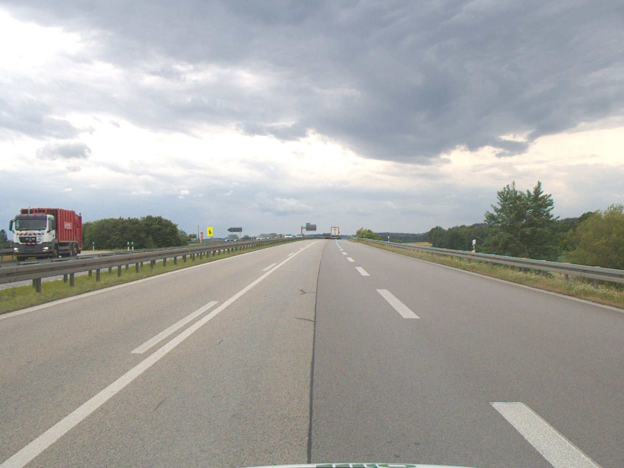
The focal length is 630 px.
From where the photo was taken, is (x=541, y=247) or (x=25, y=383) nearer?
(x=25, y=383)

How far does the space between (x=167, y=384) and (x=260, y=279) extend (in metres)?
13.7

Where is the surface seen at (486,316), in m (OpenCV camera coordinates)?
(3.22, 1.46, 11.54)

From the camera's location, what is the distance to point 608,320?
1105cm

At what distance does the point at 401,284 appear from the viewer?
18775 millimetres

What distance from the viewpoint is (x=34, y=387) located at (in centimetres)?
603

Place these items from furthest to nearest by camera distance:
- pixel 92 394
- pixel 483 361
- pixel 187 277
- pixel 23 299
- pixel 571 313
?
pixel 187 277
pixel 23 299
pixel 571 313
pixel 483 361
pixel 92 394

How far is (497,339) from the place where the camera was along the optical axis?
9.03 metres

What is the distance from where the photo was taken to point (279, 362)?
7.31 metres

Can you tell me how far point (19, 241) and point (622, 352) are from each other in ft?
140

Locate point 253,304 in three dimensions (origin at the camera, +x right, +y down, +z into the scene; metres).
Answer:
(-1.23, 1.39, 13.20)

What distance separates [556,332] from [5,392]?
776cm

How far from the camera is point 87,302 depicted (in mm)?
13194

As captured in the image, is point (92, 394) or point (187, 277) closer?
point (92, 394)

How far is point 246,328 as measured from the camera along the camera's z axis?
999cm

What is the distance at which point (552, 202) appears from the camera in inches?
1651

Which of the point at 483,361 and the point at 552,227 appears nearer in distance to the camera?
the point at 483,361

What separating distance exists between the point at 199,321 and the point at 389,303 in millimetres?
4673

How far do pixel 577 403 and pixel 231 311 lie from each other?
24.8 ft

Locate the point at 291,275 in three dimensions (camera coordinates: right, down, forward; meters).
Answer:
(-0.70, 1.39, 22.02)

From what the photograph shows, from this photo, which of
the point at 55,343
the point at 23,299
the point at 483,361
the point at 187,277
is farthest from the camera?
the point at 187,277

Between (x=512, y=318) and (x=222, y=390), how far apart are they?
278 inches

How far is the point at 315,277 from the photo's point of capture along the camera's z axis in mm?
21259
